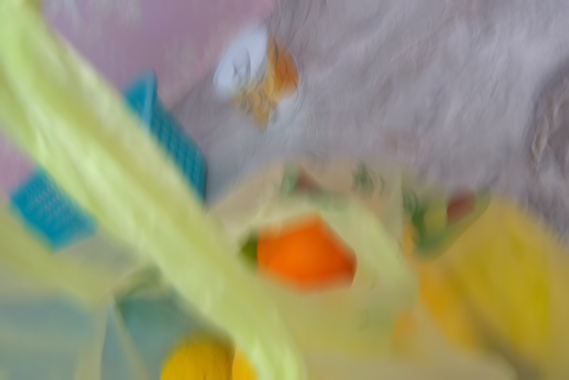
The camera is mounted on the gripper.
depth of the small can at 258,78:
43 cm
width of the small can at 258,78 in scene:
9 cm
